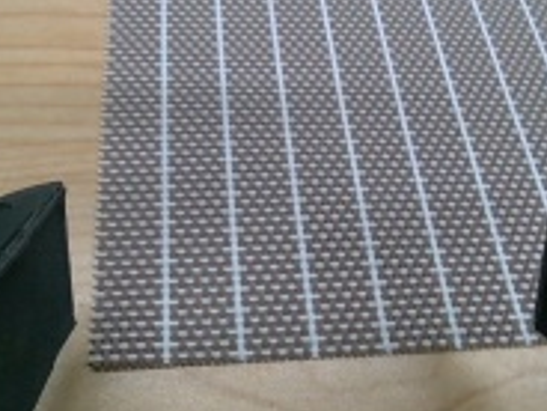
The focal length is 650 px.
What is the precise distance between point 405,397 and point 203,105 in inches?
2.80

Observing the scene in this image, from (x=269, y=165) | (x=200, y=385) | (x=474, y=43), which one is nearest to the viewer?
(x=200, y=385)

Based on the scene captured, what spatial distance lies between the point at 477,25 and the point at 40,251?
0.394 feet

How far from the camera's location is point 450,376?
116mm

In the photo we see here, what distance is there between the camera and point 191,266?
120mm

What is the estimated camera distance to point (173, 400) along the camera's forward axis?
10.9 centimetres

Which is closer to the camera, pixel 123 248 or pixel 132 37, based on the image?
pixel 123 248

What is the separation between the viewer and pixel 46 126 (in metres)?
0.132

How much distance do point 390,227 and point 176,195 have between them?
4.3cm

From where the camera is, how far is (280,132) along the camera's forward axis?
137mm

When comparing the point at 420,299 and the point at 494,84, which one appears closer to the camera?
the point at 420,299

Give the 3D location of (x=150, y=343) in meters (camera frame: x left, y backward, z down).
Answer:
(0.022, -0.112, 0.024)

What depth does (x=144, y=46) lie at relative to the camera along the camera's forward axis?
0.145 m

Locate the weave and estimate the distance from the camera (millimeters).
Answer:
(393, 96), 145 millimeters

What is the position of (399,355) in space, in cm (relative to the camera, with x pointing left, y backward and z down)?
(-2.2, -11.6, 2.7)

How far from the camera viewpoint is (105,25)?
147mm

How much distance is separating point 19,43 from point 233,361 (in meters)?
0.086

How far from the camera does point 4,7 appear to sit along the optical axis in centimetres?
14.7
